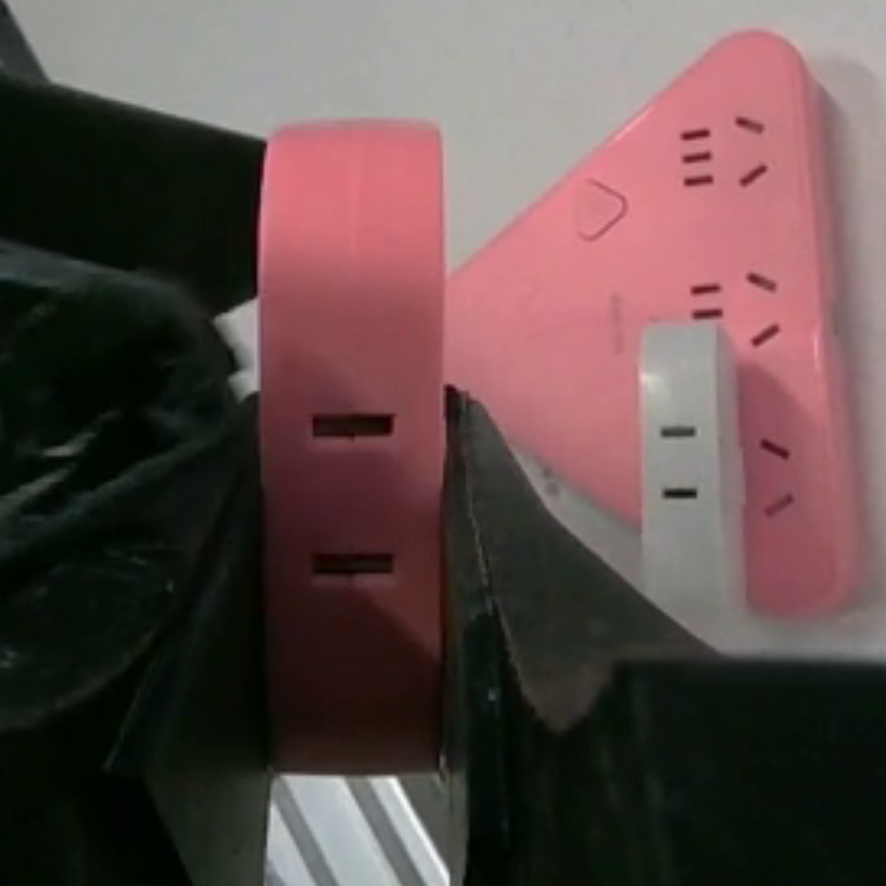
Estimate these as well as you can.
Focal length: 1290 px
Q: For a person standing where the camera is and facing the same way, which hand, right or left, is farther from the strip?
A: Left.
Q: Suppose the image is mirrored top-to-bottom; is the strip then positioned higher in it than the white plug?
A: No.
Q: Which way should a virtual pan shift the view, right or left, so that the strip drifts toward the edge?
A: Left.
